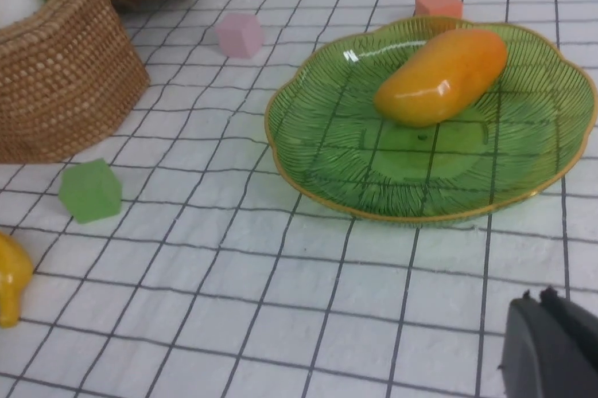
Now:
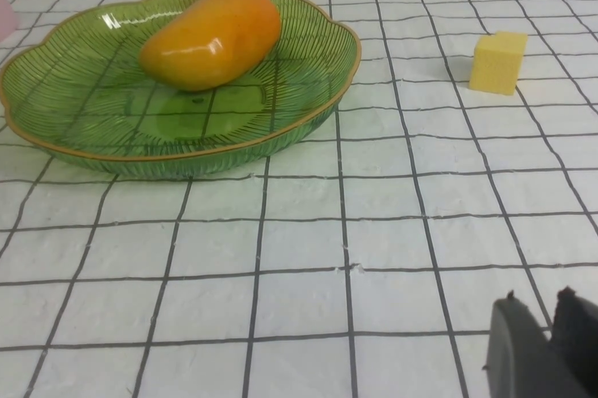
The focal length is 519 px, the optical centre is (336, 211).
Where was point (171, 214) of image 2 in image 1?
[403, 260]
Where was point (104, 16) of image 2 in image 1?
[343, 49]
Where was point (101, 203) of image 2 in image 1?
[346, 241]
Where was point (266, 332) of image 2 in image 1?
[490, 393]
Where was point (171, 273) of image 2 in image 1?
[406, 318]
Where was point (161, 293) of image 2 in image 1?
[398, 337]
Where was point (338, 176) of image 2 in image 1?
[562, 238]
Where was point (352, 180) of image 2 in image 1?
[577, 244]
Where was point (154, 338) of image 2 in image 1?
[395, 378]
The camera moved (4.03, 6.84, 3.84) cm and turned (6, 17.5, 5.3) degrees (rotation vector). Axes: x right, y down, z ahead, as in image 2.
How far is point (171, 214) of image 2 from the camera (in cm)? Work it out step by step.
In image 1: (403, 260)
Lens distortion: small
Corrected for the turn = (403, 260) rotated by (-6, -17.5, -5.3) degrees = (250, 317)
Shift in y = 317 - 214 = 103 px
Pixels from centre = 317 - 211 = 106 px
Depth = (focal length * move down - pixels from centre * move ahead) / shift = (519 * 6.84 - 106 * 3.84) / 103 = (3549.96 - 407.04) / 103 = 3142.92 / 103 = 30.5 cm
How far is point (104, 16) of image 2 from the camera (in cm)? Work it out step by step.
In image 1: (343, 49)
Lens distortion: small
Corrected for the turn = (343, 49) rotated by (-6, -17.5, -5.3) degrees = (169, 109)
Shift in y = 109 - 16 = 93 px
Pixels from centre = 109 - 211 = -102 px
Depth = (focal length * move down - pixels from centre * move ahead) / shift = (519 * 6.84 - (-102) * 3.84) / 93 = (3549.96 - (-391.68)) / 93 = 3941.64 / 93 = 42.4 cm
